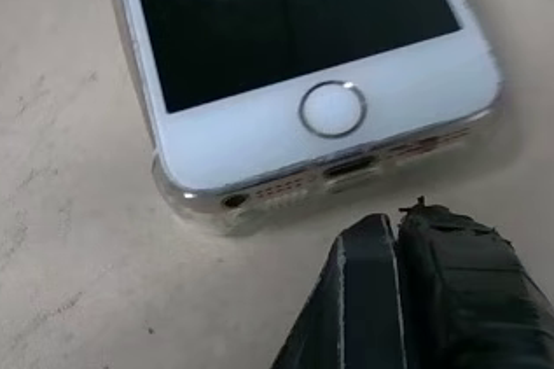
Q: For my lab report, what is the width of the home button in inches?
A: 0.4
